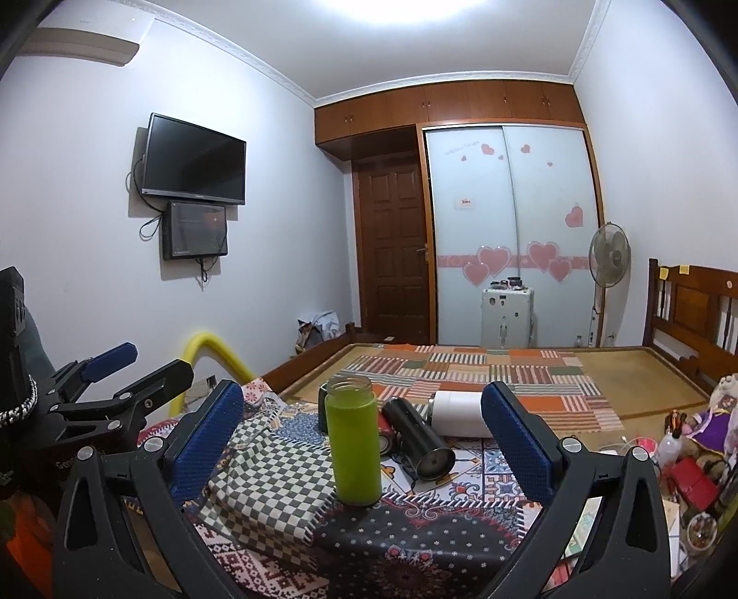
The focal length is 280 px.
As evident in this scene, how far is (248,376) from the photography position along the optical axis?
1.668 metres

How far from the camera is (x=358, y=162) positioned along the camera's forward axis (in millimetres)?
3007

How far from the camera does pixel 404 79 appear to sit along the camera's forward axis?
6.499ft

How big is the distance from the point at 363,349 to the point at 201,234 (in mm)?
1103

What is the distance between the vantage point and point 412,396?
3.351ft

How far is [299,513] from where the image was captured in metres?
0.301

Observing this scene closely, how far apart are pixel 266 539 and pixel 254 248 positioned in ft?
5.854

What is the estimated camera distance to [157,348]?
1133 millimetres

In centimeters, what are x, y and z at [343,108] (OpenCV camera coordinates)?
(-16.3, -192.2, 229.4)

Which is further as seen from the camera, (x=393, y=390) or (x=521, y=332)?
(x=521, y=332)

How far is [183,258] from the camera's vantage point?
1.218 m

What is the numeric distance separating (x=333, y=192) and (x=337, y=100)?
1011mm

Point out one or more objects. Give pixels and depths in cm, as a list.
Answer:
- patterned cover [415, 539]: 24.8 cm
- black cup [418, 438]: 39.0 cm
- white cup [461, 414]: 43.7 cm

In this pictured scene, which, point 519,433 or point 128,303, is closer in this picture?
point 519,433

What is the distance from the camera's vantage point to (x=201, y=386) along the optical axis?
1.375 metres

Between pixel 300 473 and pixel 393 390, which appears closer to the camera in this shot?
pixel 300 473

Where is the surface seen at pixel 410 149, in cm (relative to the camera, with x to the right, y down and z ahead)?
(53.4, -166.3, 269.0)

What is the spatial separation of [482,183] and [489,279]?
79.7cm
